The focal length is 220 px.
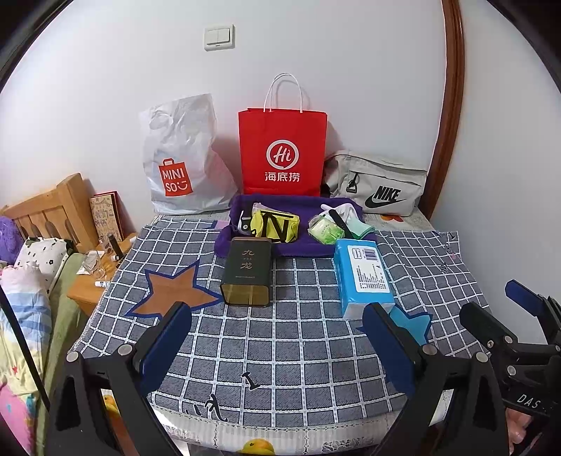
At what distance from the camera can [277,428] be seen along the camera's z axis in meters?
0.21

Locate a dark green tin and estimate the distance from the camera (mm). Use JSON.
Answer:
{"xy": [247, 272], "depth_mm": 349}

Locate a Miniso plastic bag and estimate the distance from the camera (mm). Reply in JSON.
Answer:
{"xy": [182, 158], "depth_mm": 446}

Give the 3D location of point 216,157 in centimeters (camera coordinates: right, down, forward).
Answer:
(-15.8, -22.3, 51.1)

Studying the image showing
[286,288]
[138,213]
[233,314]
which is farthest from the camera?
[138,213]

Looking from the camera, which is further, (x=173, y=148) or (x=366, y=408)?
(x=173, y=148)

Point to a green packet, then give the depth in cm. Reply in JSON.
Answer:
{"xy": [324, 232], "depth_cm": 48.7}

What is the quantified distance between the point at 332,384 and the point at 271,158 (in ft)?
1.74

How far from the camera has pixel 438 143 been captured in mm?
588

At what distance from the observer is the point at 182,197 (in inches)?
20.36

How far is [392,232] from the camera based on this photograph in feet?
1.83

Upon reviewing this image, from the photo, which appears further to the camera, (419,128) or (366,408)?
(419,128)

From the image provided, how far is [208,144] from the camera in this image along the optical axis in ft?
1.49

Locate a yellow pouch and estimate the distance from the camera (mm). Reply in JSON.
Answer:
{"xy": [277, 226], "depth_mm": 488}

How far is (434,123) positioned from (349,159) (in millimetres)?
434

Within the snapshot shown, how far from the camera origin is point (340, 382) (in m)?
0.27

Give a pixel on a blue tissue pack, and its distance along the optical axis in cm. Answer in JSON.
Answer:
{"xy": [363, 275], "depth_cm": 35.5}

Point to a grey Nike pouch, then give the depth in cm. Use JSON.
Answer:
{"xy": [380, 184], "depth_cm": 56.6}

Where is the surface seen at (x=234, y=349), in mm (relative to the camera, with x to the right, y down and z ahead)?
(-66, 164, 302)

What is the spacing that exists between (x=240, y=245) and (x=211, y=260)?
3.46 inches

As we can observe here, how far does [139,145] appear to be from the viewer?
1.925ft

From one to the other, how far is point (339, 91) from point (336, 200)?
348mm

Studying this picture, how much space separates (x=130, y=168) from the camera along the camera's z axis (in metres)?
0.64
